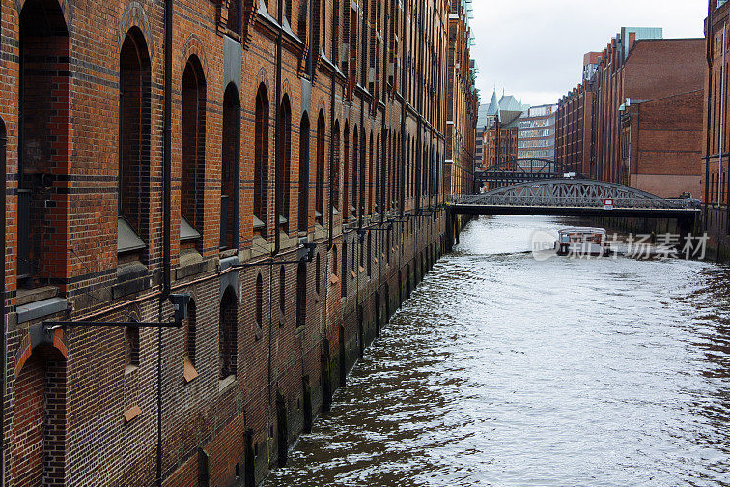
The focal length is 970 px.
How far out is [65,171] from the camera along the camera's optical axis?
24.3 ft

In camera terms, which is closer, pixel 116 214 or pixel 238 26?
pixel 116 214

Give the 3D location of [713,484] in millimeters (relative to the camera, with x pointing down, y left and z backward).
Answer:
(3603, -5206, -14561)

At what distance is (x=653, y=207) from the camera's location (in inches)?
2621

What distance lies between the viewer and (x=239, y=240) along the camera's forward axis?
12.9m

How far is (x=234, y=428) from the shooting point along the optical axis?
12086 mm

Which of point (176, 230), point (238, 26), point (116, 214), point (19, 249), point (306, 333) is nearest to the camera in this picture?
point (19, 249)

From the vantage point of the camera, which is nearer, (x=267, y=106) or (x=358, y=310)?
(x=267, y=106)

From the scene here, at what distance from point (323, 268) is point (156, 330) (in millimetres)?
9757

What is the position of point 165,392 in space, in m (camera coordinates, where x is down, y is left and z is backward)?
(1.48, 1.98, -9.66)

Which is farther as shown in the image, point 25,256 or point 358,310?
point 358,310

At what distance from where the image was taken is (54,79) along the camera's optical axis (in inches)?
289

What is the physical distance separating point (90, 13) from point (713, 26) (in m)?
58.6

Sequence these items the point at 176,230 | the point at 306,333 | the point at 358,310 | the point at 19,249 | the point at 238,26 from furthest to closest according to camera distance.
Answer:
the point at 358,310
the point at 306,333
the point at 238,26
the point at 176,230
the point at 19,249

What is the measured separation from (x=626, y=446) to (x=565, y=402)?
10.2 ft

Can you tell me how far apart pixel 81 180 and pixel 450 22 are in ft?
210

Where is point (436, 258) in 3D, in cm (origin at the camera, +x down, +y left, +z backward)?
(83, -397, -5362)

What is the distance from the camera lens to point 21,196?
23.9 ft

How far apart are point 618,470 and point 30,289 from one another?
10.7m

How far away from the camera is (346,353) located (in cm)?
2145

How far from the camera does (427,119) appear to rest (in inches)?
1969

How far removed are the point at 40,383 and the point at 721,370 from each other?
62.5 ft

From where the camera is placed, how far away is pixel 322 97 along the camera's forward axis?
63.0 feet
